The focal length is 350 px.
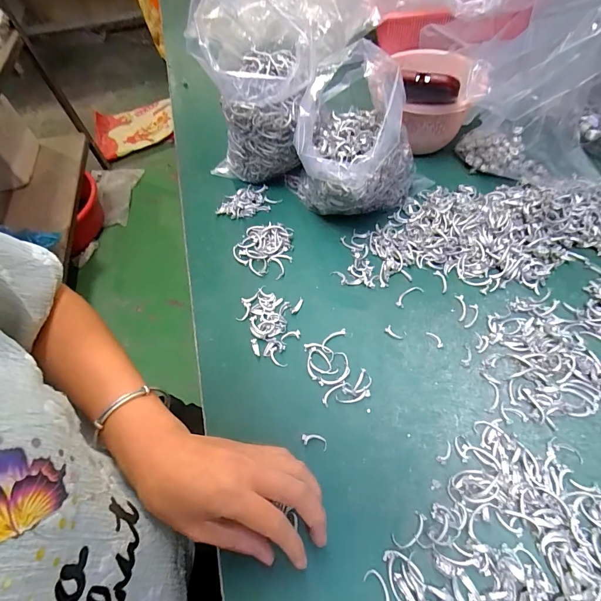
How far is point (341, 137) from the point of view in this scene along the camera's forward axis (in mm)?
380

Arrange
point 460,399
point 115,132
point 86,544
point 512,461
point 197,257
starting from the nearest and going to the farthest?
1. point 86,544
2. point 512,461
3. point 460,399
4. point 197,257
5. point 115,132

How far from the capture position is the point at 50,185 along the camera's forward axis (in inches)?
54.91

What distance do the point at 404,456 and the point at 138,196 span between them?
1.60m

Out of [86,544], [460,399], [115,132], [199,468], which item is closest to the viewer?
[86,544]

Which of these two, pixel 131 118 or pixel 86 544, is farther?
pixel 131 118

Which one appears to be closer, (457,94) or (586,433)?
(586,433)

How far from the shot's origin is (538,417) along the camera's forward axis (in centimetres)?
30.2

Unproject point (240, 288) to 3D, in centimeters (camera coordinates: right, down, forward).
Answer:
(-6.7, -1.4, 39.9)

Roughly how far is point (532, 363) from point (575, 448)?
7.4cm

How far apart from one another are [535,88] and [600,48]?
0.05 metres

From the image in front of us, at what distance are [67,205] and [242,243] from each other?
4.316ft

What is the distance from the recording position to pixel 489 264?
0.39m

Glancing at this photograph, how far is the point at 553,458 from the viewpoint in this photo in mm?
285

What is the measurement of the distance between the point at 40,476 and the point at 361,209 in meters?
0.38

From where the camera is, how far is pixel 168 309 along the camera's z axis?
1290 millimetres

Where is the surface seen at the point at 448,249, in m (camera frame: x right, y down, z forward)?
(0.167, -0.058, 0.399)

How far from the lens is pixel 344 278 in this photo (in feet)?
1.30

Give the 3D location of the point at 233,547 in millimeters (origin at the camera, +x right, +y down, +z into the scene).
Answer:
(-45, 165, 236)

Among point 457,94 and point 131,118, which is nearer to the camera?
point 457,94

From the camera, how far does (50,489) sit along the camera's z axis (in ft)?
0.55

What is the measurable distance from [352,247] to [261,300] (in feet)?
0.41

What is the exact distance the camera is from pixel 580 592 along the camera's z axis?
0.779 feet
